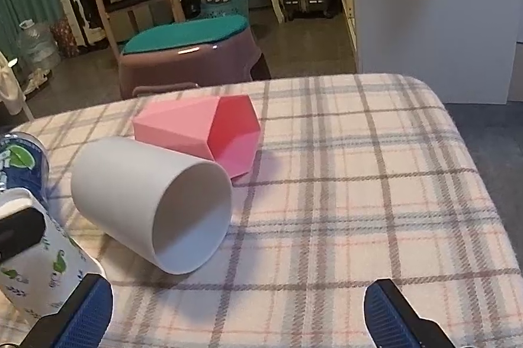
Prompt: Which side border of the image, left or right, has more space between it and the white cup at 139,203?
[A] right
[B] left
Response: A

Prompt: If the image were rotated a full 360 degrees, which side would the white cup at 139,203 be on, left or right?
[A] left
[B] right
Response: A

